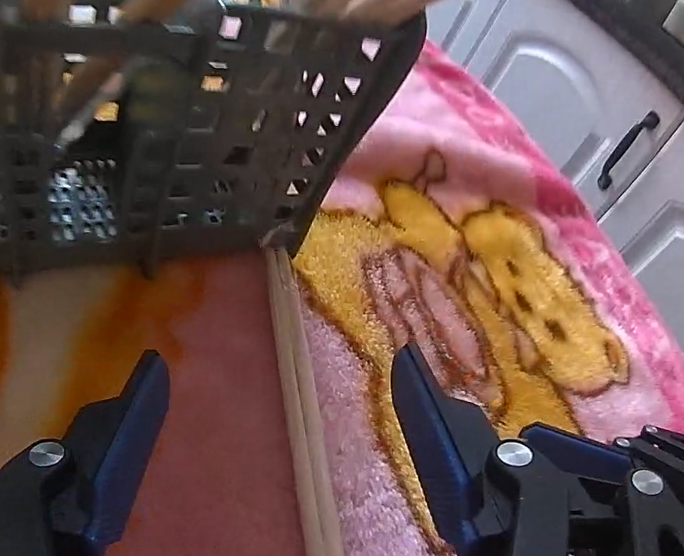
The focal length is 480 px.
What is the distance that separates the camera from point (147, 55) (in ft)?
0.324

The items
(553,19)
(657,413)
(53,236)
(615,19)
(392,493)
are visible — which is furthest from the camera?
(553,19)

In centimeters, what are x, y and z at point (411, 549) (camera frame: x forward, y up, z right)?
(14.5, -9.2, 2.7)

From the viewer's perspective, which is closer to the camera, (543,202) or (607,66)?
(543,202)

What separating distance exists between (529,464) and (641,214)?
55.9cm

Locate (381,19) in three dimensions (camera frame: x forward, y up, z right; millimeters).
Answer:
(120, 71, 13)

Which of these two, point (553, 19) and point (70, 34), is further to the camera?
point (553, 19)

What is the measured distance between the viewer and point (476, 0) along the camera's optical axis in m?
0.750

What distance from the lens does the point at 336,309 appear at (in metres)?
0.195

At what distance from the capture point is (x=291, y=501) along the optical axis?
0.457 ft

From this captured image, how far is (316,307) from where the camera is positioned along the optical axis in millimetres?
191

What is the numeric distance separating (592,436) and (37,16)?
27.7 cm

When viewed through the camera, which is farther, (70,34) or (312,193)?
(312,193)

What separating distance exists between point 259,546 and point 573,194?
0.360 metres

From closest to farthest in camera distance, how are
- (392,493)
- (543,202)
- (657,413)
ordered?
(392,493) → (657,413) → (543,202)

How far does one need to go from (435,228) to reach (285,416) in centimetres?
14.4

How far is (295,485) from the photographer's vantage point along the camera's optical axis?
143mm

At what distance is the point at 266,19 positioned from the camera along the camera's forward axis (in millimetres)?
105

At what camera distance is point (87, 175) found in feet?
0.565

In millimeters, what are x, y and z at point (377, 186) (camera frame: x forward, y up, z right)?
(260, 50, 20)

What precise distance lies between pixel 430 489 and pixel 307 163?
0.114 meters

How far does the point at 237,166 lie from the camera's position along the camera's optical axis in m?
0.147

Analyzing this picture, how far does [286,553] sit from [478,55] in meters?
0.829
